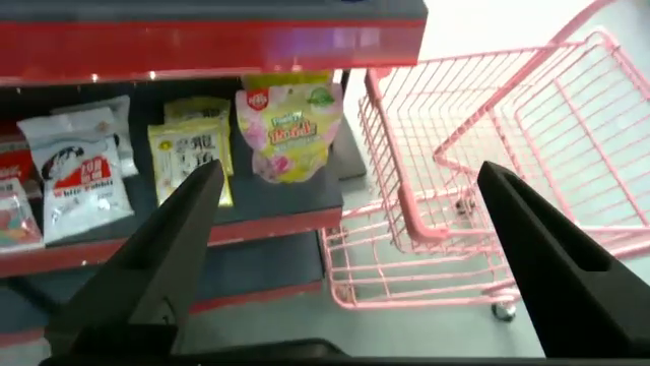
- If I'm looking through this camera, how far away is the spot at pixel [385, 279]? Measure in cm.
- 105.1 centimetres.
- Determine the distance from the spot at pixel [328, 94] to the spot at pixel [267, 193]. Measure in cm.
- 22.7 centimetres.
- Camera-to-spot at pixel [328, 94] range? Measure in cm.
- 54.6 centimetres.
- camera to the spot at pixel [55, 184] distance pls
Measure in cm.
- 55.1 centimetres.
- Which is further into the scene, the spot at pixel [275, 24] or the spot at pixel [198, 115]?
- The spot at pixel [198, 115].
